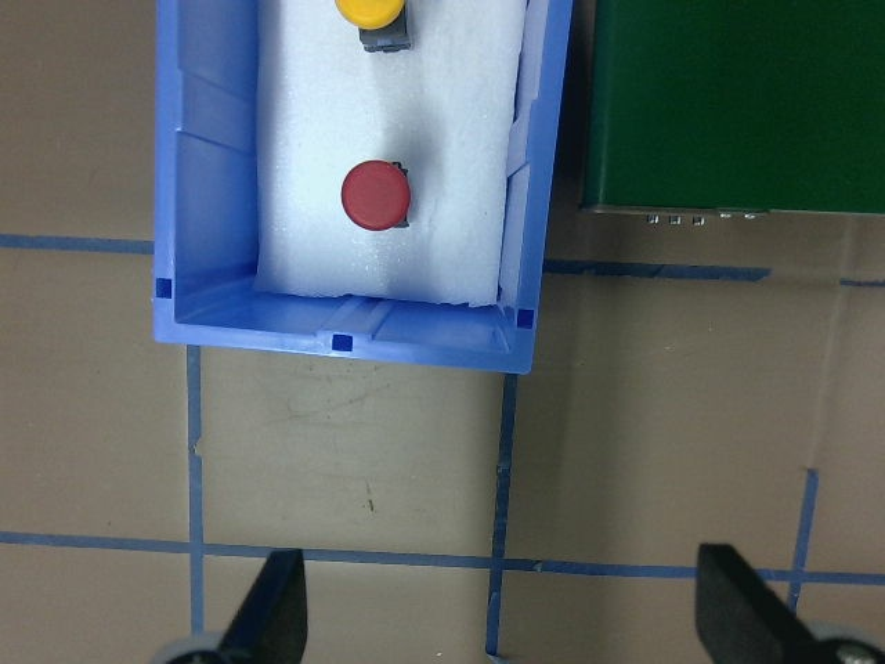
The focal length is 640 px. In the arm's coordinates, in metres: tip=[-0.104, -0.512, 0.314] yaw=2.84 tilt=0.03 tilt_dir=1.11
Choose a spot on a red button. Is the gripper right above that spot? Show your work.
Red button: at (376, 197)
Going straight down, the gripper lands at: (467, 350)
Offset right in the image ~ -0.051 m
Offset up in the image ~ 0.106 m
Image right, in the arm's axes = (cos(yaw), sin(yaw)) = (cos(2.84), sin(2.84)) = (-0.955, 0.297)
Image up, in the arm's axes = (-sin(yaw), cos(yaw)) = (-0.297, -0.955)
Move = offset right * image right + offset up * image up = -0.051 * (-0.955, 0.297) + 0.106 * (-0.297, -0.955) = (0.017, -0.116) m
New position = tip + move = (-0.104, -0.512) + (0.017, -0.116) = (-0.087, -0.628) m
Distance to move = sqrt(0.017**2 + (-0.116)**2) = 0.117 m
Lined up (within 0.02 m)? 0.117 >= 0.02, so no
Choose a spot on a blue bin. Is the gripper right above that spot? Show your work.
Blue bin: at (208, 305)
Going straight down, the gripper lands at: (467, 350)
Offset right in the image ~ -0.152 m
Offset up in the image ~ 0.048 m
Image right, in the arm's axes = (cos(yaw), sin(yaw)) = (cos(2.84), sin(2.84)) = (-0.955, 0.297)
Image up, in the arm's axes = (-sin(yaw), cos(yaw)) = (-0.297, -0.955)
Move = offset right * image right + offset up * image up = -0.152 * (-0.955, 0.297) + 0.048 * (-0.297, -0.955) = (0.131, -0.091) m
New position = tip + move = (-0.104, -0.512) + (0.131, -0.091) = (0.027, -0.603) m
Distance to move = sqrt(0.131**2 + (-0.091)**2) = 0.160 m
Lined up (within 0.02 m)? 0.160 >= 0.02, so no
